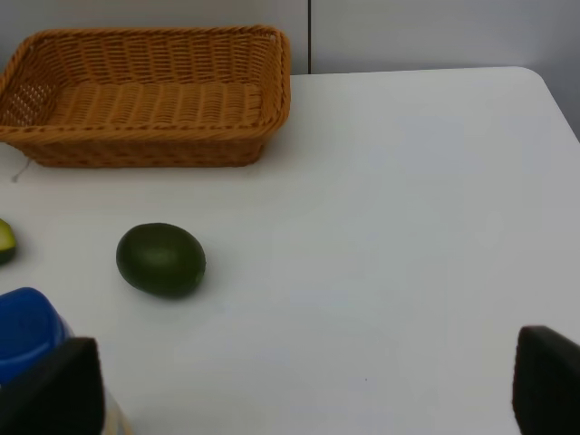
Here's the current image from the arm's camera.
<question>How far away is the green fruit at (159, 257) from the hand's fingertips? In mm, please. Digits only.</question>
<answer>324</answer>
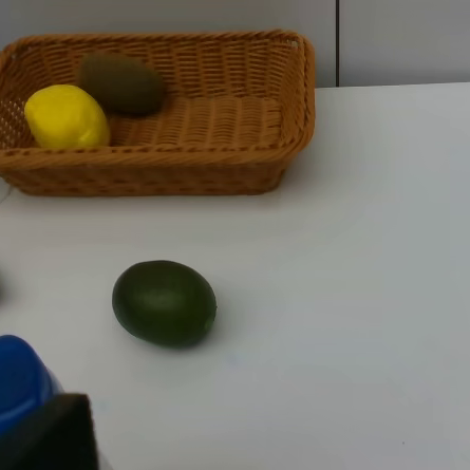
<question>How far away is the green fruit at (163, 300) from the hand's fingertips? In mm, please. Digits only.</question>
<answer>324</answer>
